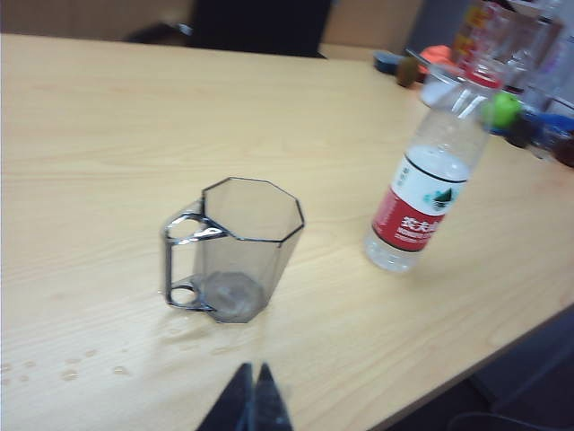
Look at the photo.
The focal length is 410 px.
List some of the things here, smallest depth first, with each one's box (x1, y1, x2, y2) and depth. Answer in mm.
1. clear plastic mug: [162, 177, 304, 322]; 357 mm
2. plastic water bottle: [364, 64, 502, 272]; 386 mm
3. brown object: [2, 35, 574, 431]; 525 mm
4. green ball: [483, 92, 522, 129]; 912 mm
5. clear plastic cup: [420, 64, 463, 107]; 966 mm
6. brown object: [396, 57, 419, 87]; 1062 mm
7. blue object: [373, 51, 404, 75]; 1148 mm
8. orange object: [419, 45, 454, 74]; 1216 mm
9. black chair: [126, 0, 332, 57]; 1368 mm

